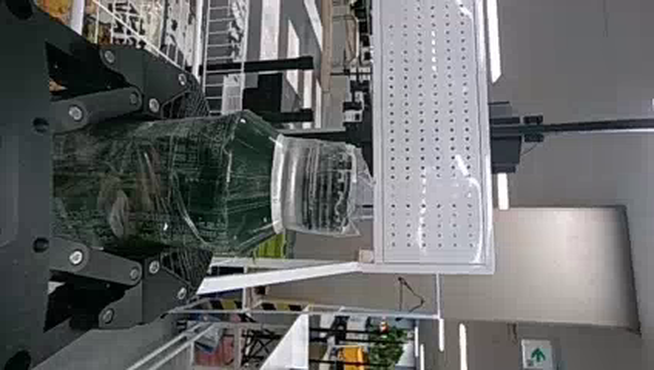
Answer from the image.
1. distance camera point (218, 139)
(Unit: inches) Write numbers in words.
five inches
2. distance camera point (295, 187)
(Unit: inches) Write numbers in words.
five inches
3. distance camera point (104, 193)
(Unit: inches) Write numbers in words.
five inches
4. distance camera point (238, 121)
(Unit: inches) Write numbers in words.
five inches
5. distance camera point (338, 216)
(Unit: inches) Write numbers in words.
five inches
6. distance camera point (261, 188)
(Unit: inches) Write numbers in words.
five inches
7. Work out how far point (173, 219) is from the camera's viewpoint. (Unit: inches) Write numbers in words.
five inches
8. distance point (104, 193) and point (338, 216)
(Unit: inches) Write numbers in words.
four inches
